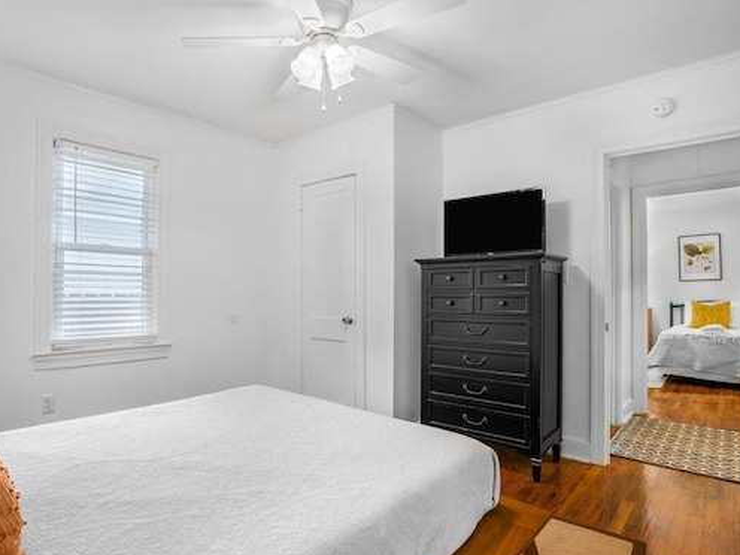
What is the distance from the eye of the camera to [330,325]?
13.1ft

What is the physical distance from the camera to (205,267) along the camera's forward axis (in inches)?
150

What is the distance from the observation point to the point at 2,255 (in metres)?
2.68

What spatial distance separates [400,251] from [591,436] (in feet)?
6.08

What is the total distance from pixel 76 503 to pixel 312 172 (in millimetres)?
3359

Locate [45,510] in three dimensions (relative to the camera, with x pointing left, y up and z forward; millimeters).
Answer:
(847, -610, 1123)

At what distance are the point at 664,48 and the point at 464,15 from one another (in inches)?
49.6

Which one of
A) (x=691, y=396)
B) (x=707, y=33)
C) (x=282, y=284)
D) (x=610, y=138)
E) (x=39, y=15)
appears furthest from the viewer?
(x=691, y=396)

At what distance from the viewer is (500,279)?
3124mm

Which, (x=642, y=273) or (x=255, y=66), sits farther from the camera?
(x=642, y=273)

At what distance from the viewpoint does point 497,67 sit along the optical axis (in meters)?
3.04

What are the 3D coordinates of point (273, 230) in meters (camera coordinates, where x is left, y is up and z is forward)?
(0.93, 0.45, 4.41)

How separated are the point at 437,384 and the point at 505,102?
2.11m

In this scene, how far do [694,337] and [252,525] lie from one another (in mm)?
6582

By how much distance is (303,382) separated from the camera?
13.6 ft

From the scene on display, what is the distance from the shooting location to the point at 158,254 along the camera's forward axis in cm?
348

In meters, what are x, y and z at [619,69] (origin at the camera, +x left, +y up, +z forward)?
(-1.54, 1.29, 3.11)

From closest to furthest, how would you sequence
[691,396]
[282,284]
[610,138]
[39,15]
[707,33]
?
[39,15]
[707,33]
[610,138]
[282,284]
[691,396]

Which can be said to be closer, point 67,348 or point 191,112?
point 67,348

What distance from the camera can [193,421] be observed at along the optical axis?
194 centimetres

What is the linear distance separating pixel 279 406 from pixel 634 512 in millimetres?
2012

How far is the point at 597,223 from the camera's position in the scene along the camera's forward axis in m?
3.38

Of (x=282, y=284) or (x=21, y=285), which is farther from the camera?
(x=282, y=284)
